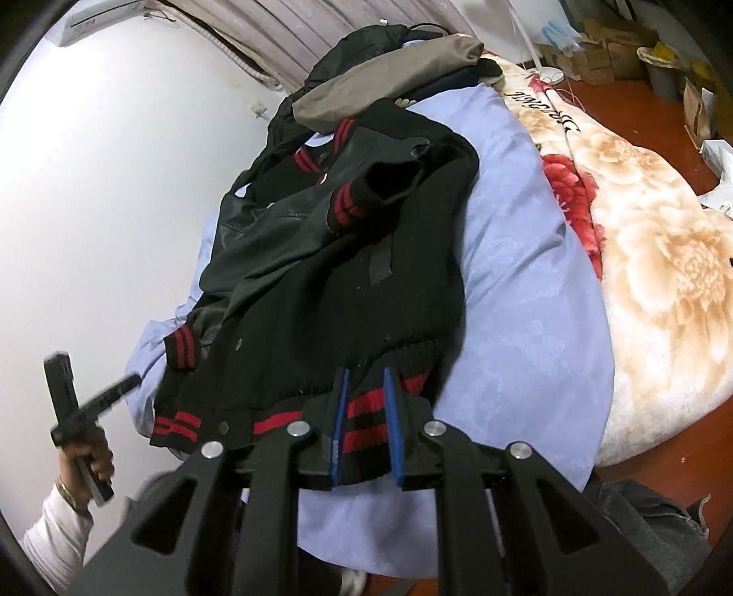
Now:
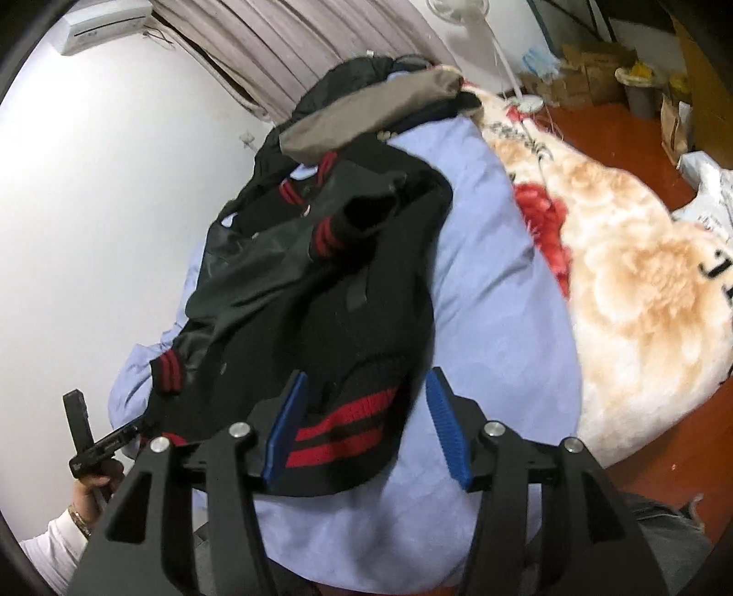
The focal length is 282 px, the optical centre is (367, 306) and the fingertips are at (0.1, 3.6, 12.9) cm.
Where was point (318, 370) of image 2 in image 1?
[340, 348]
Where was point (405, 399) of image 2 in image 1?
[433, 382]
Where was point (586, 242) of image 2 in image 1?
[618, 221]
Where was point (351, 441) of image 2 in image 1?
[379, 429]
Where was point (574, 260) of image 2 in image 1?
[607, 239]
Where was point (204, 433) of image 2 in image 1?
[218, 411]
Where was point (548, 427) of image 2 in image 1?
[579, 419]
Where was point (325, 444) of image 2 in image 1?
[351, 430]
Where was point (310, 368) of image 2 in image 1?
[332, 348]
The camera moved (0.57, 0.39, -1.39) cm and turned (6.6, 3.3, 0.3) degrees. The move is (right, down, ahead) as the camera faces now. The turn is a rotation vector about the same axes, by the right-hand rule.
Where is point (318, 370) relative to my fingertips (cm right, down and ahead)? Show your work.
In image 1: (340, 348)
Lens distortion: too large to triangulate
Depth by eye ~ 19.6 cm
Right of the camera ~ -3.5 cm
Down from the camera ~ 4.6 cm
From the fingertips = (right, down, depth) - fingertips = (-3.5, 4.6, 19.6) - (0.1, 3.6, 12.9) = (-3.6, 1.0, 6.7) cm
If I closed now, would that point be between the fingertips? no
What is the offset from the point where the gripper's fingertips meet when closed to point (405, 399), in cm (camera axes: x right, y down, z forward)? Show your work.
In image 1: (433, 382)
Lens distortion: small
With the camera's turn undone = (433, 382) rotated by (-6.6, -3.3, -0.3) degrees = (419, 417)
Disparity in y = 417 - 399 = 18 px
Pixels from centre = 417 - 306 = 111 px
Depth = (focal length * move down - pixels from centre * move ahead) / disparity = (282 * 0.39 - 111 * (-1.39)) / 18 = (109.98 - (-154.29)) / 18 = 264.27 / 18 = 14.7 cm
Right of the camera ~ 2.1 cm
Down from the camera ~ 5.1 cm
From the fingertips = (right, down, depth) - fingertips = (2.1, 5.1, 14.7) - (0.1, 3.6, 12.9) = (2.0, 1.5, 1.8) cm
If I closed now, would that point be between the fingertips? no
